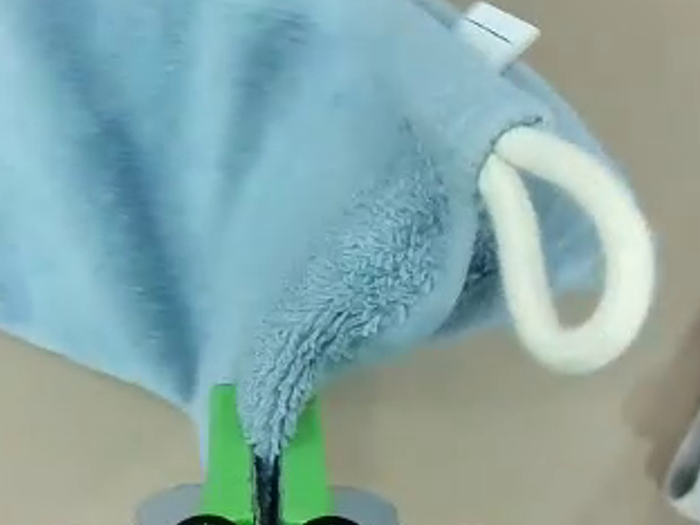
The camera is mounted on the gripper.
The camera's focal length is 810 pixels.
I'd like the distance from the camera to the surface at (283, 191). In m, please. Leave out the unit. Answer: 0.280
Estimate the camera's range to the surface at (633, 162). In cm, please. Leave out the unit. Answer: 30.8
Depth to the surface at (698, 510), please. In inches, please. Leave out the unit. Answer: 12.9
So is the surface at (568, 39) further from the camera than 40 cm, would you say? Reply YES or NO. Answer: NO
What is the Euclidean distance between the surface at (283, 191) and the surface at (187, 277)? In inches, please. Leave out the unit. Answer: 1.9
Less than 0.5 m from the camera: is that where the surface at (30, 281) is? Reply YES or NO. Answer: YES
